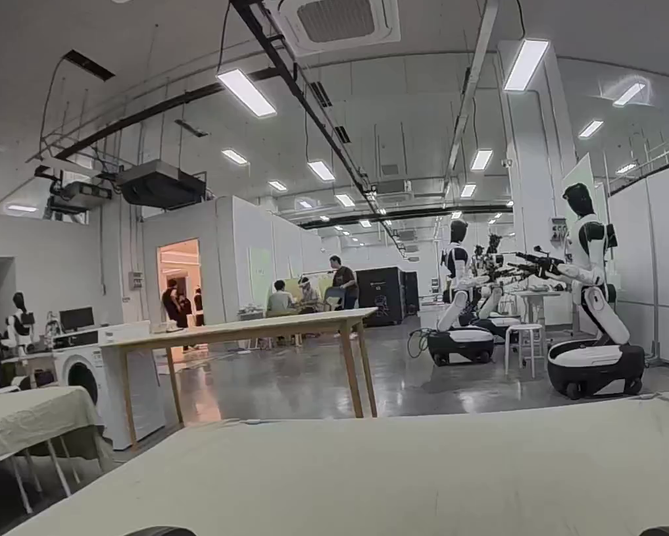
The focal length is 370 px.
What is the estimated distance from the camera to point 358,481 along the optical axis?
68.0 cm

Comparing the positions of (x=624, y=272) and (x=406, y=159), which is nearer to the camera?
(x=624, y=272)

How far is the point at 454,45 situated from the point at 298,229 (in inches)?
197.22

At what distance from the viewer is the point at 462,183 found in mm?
8330

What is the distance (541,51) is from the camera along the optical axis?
11.011ft

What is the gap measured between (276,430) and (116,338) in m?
1.80

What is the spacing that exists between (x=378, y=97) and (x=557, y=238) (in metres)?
4.47

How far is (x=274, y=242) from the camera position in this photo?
856.6cm

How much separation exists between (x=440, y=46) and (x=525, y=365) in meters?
5.48

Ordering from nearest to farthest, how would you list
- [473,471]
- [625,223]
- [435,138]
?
[473,471] < [625,223] < [435,138]

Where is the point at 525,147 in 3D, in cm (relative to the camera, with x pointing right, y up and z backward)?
(303.9, 215.8, -559.1)

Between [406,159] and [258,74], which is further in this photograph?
[406,159]

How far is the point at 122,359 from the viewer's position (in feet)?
7.49

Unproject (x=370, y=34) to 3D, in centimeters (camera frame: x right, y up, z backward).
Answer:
(21.2, 224.1, -319.8)

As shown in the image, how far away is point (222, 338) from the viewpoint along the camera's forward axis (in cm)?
204.4

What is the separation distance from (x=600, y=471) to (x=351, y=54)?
7041mm

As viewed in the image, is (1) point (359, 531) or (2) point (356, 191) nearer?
(1) point (359, 531)

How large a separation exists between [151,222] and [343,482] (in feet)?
27.42

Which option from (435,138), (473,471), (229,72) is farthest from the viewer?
(435,138)

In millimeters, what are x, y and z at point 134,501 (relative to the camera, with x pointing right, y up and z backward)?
(-489, -484, -674)

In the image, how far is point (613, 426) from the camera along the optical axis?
69.8 centimetres

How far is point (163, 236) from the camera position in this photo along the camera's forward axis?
7754mm

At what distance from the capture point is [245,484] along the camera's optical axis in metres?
0.73
